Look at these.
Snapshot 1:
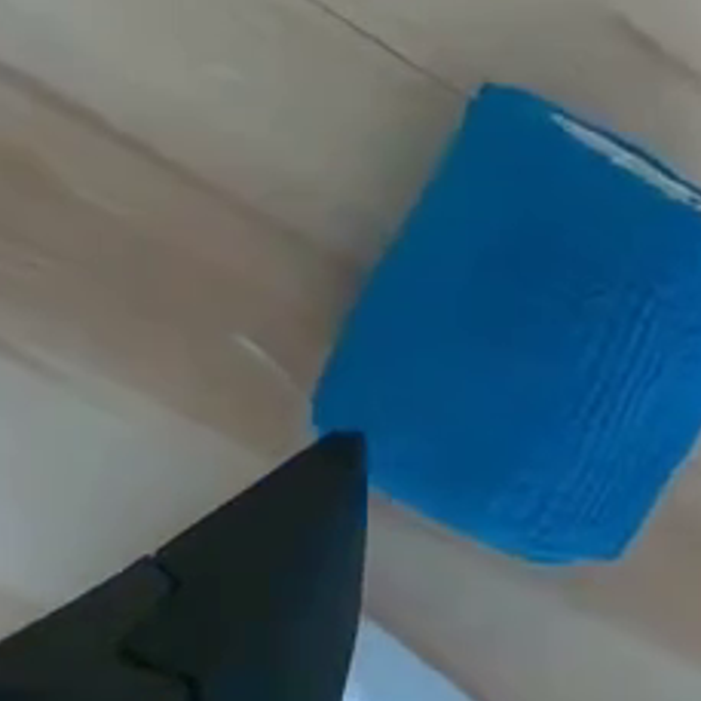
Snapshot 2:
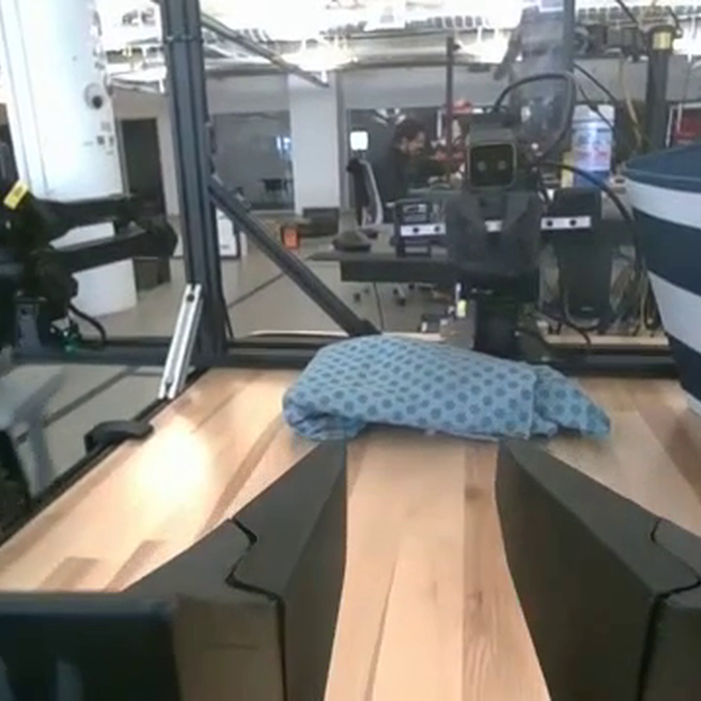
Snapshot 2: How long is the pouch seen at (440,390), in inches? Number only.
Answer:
10.7
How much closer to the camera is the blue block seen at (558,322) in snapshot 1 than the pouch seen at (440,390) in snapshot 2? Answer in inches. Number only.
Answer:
18.2
